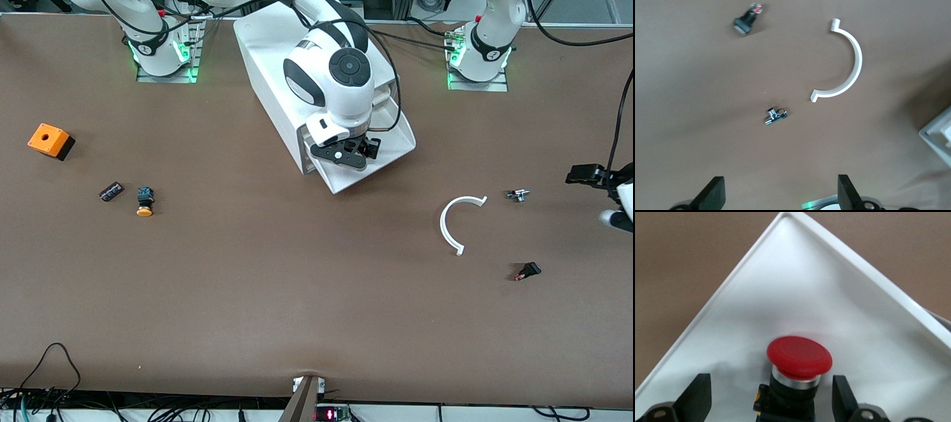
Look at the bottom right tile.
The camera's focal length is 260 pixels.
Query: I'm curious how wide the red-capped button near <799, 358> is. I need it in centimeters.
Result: approx. 2.7cm
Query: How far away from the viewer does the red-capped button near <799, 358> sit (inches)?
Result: approx. 5.9in
